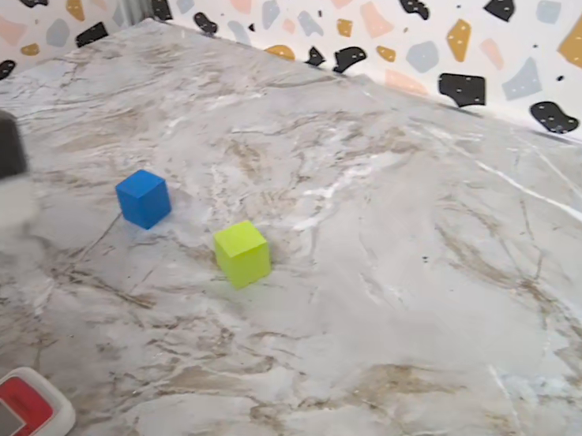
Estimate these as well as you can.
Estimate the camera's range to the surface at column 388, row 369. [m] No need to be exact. 0.32m.
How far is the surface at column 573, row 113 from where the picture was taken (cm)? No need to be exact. 54cm.
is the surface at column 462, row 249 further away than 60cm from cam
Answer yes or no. No.
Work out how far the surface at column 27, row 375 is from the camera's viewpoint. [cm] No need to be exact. 31cm.
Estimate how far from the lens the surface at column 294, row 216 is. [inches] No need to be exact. 17in.
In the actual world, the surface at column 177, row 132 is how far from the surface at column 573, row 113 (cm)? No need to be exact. 40cm.
